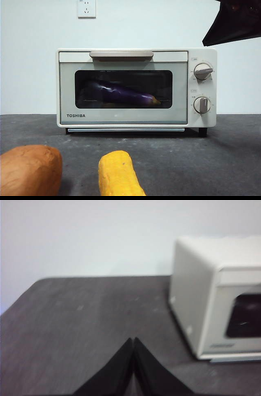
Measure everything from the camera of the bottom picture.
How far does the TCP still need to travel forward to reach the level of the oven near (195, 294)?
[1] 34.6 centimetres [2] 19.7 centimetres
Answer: [2]
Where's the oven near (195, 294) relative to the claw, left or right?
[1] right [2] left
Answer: [1]
